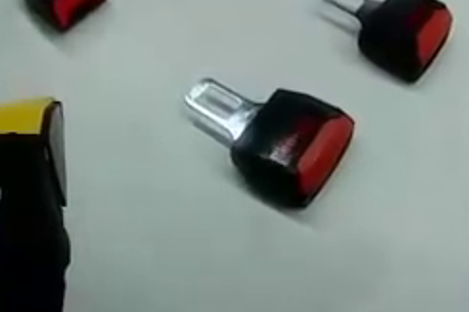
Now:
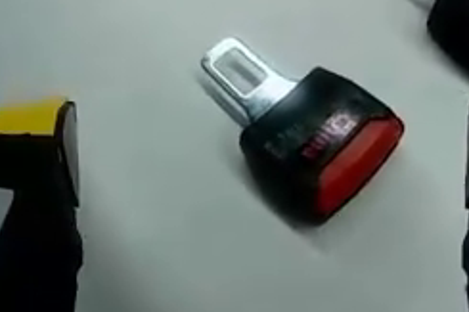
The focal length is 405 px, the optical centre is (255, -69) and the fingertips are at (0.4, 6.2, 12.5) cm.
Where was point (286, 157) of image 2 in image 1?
[269, 156]
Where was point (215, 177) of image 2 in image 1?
[209, 187]
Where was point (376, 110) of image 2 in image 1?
[331, 112]
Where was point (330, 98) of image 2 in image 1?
[295, 109]
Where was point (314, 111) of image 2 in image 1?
[285, 121]
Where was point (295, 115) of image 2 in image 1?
[270, 126]
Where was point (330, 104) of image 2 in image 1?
[296, 113]
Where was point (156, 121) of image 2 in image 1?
[156, 152]
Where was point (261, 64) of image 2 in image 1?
[232, 95]
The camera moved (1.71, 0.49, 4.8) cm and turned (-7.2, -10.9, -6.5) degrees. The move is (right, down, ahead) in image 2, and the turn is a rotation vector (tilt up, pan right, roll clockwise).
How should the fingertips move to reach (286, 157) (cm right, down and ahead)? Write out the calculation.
Match in image 1: (269, 156)
Lens distortion: too large to triangulate
Depth by eye ~ 12.5 cm
Right of the camera ~ 1.1 cm
Down from the camera ~ 7.9 cm
Offset = (right, down, depth) - fingertips = (1.1, 7.9, 12.5) - (0.4, 6.2, 12.5) = (0.7, 1.7, 0.0) cm
Between the fingers? maybe
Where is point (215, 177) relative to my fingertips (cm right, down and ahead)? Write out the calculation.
Match in image 1: (209, 187)
Lens distortion: too large to triangulate
Depth by eye ~ 14.3 cm
Right of the camera ~ -1.6 cm
Down from the camera ~ 10.1 cm
Offset = (right, down, depth) - fingertips = (-1.6, 10.1, 14.3) - (0.4, 6.2, 12.5) = (-2.0, 3.9, 1.8) cm
Between the fingers? no
